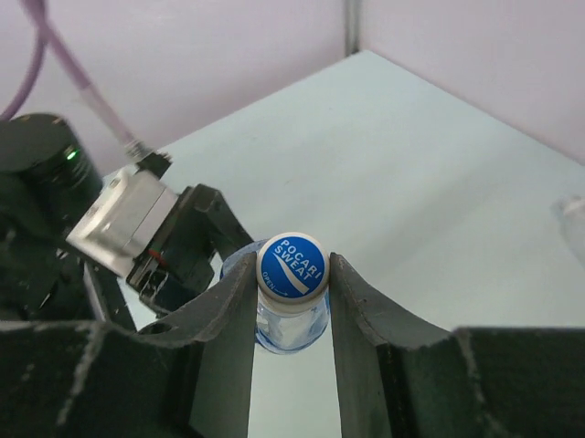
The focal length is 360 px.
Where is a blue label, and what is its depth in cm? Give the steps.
Pixel: (293, 262)
Edge pixels: (267, 249), (318, 285)
Apparent size = √((318 - 267)² + (285 - 249)²) = 62 px
Physical size ≈ 2.3 cm
Distance from the camera = focal length · physical size / apparent size = 360 · 2.3 / 62 = 13.4 cm
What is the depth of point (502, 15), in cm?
55.9
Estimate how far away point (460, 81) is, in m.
0.687
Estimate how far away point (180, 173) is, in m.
0.650
